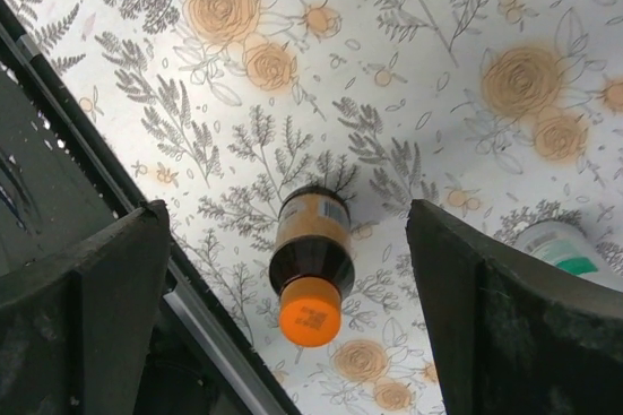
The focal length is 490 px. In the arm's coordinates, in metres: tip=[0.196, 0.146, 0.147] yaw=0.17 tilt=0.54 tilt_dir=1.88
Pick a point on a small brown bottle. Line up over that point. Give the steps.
Small brown bottle: at (311, 265)
Where the gripper would land: (311, 97)
Offset right in the image ≈ 0.004 m
Offset up in the image ≈ -0.064 m
Image right, in the arm's axes = (cos(yaw), sin(yaw)) = (cos(0.17), sin(0.17)) = (0.986, 0.169)
Image up, in the arm's axes = (-sin(yaw), cos(yaw)) = (-0.169, 0.986)
Move = offset right · image right + offset up · image up = 0.004 · (0.986, 0.169) + (-0.064) · (-0.169, 0.986) = (0.015, -0.062) m
New position = tip + move = (0.196, 0.146) + (0.015, -0.062) = (0.211, 0.084) m
Length of the move = √(0.015² + (-0.062)²) = 0.064 m
Lined up already (within 0.02 m)? 0.064 ≥ 0.02, so no
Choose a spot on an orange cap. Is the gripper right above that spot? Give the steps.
Orange cap: at (311, 295)
Where the gripper would land: (311, 97)
Offset right in the image ≈ 0.006 m
Offset up in the image ≈ -0.068 m
Image right, in the arm's axes = (cos(yaw), sin(yaw)) = (cos(0.17), sin(0.17)) = (0.986, 0.169)
Image up, in the arm's axes = (-sin(yaw), cos(yaw)) = (-0.169, 0.986)
Move = offset right · image right + offset up · image up = 0.006 · (0.986, 0.169) + (-0.068) · (-0.169, 0.986) = (0.017, -0.066) m
New position = tip + move = (0.196, 0.146) + (0.017, -0.066) = (0.213, 0.080) m
Length of the move = √(0.017² + (-0.066)²) = 0.068 m
Lined up (within 0.02 m)? 0.068 ≥ 0.02, so no
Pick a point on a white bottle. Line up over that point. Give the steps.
White bottle: at (551, 240)
Where the gripper would land: (311, 97)
Offset right in the image ≈ 0.142 m
Offset up in the image ≈ -0.079 m
Image right, in the arm's axes = (cos(yaw), sin(yaw)) = (cos(0.17), sin(0.17)) = (0.986, 0.169)
Image up, in the arm's axes = (-sin(yaw), cos(yaw)) = (-0.169, 0.986)
Move = offset right · image right + offset up · image up = 0.142 · (0.986, 0.169) + (-0.079) · (-0.169, 0.986) = (0.153, -0.054) m
New position = tip + move = (0.196, 0.146) + (0.153, -0.054) = (0.349, 0.092) m
Length of the move = √(0.153² + (-0.054)²) = 0.162 m
Lined up already (within 0.02 m)? 0.162 ≥ 0.02, so no
